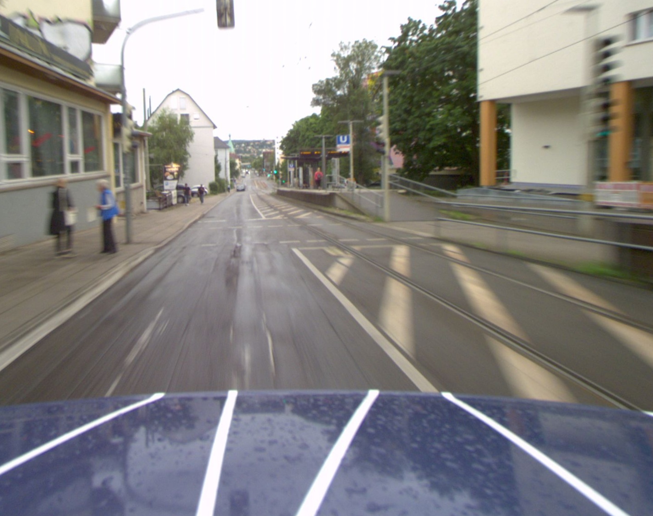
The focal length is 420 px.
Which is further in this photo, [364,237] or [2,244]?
[364,237]

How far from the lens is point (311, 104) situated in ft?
166

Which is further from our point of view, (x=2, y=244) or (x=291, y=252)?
(x=291, y=252)

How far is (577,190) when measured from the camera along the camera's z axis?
27.2m

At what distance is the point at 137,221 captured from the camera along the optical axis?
1679 centimetres

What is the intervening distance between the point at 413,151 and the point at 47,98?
38131 mm

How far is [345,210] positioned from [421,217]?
13.5 ft

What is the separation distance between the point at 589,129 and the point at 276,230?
8983 millimetres

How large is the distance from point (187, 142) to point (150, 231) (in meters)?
46.8

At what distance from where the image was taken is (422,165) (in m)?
38.8

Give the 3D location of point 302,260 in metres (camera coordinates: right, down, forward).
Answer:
(-0.62, 0.03, 9.29)

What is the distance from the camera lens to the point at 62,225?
286 inches

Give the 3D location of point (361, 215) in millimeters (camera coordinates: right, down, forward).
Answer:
(1223, -1761, 17682)

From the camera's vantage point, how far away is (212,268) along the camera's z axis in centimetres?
802

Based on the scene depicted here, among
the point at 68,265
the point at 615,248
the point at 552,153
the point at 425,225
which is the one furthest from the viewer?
the point at 552,153

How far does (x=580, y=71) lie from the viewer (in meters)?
22.5

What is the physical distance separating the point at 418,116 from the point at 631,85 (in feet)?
51.9

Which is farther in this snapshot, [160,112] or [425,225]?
[160,112]

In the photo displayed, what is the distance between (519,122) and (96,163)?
84.2ft

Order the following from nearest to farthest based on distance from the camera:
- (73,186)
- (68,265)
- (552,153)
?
(68,265) → (73,186) → (552,153)

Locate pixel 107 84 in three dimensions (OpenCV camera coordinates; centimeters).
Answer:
(-859, -668, 1419)

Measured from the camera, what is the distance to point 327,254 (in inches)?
397

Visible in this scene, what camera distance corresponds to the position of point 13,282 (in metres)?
6.16
